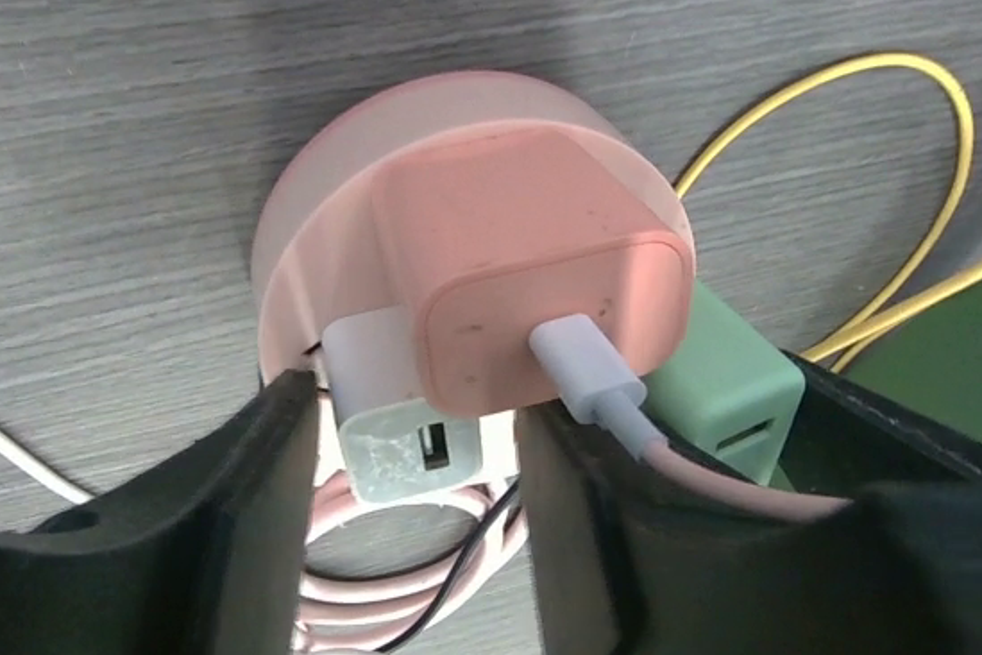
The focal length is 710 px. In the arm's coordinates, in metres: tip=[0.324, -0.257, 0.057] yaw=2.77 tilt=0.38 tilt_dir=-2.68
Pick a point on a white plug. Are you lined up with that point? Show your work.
White plug: at (394, 423)
Spot straight below the gripper: (415, 387)
Error right in the image ≈ -0.010 m
Error up in the image ≈ 0.013 m (as if seen from straight overhead; perspective puts the point's pixel below the landing spot)
Image right, in the arm's axes = (cos(yaw), sin(yaw)) = (cos(2.77), sin(2.77)) = (-0.932, 0.363)
Image up, in the arm's axes = (-sin(yaw), cos(yaw)) = (-0.363, -0.932)
Move = error right * image right + error up * image up = -0.010 * (-0.932, 0.363) + 0.013 * (-0.363, -0.932) = (0.005, -0.016) m
Goal = tip + move = (0.324, -0.257) + (0.005, -0.016) = (0.329, -0.273) m
Distance to move = sqrt(0.005^2 + (-0.016)^2) = 0.017 m
Lined up (within 0.02 m)? 0.017 < 0.02, so yes
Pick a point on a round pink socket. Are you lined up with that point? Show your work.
Round pink socket: at (376, 190)
Spot straight below the gripper: (415, 387)
Error right in the image ≈ -0.006 m
Error up in the image ≈ 0.045 m
Image right, in the arm's axes = (cos(yaw), sin(yaw)) = (cos(2.77), sin(2.77)) = (-0.932, 0.363)
Image up, in the arm's axes = (-sin(yaw), cos(yaw)) = (-0.363, -0.932)
Move = error right * image right + error up * image up = -0.006 * (-0.932, 0.363) + 0.045 * (-0.363, -0.932) = (-0.011, -0.044) m
Goal = tip + move = (0.324, -0.257) + (-0.011, -0.044) = (0.313, -0.301) m
Distance to move = sqrt((-0.011)^2 + (-0.044)^2) = 0.045 m
Lined up (within 0.02 m)? 0.045 >= 0.02, so no
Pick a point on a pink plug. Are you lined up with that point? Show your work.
Pink plug: at (546, 280)
Spot straight below the gripper: (415, 387)
Error right in the image ≈ 0.011 m
Error up in the image ≈ 0.047 m
Image right, in the arm's axes = (cos(yaw), sin(yaw)) = (cos(2.77), sin(2.77)) = (-0.932, 0.363)
Image up, in the arm's axes = (-sin(yaw), cos(yaw)) = (-0.363, -0.932)
Move = error right * image right + error up * image up = 0.011 * (-0.932, 0.363) + 0.047 * (-0.363, -0.932) = (-0.027, -0.040) m
Goal = tip + move = (0.324, -0.257) + (-0.027, -0.040) = (0.297, -0.297) m
Distance to move = sqrt((-0.027)^2 + (-0.040)^2) = 0.048 m
Lined up (within 0.02 m)? 0.048 >= 0.02, so no
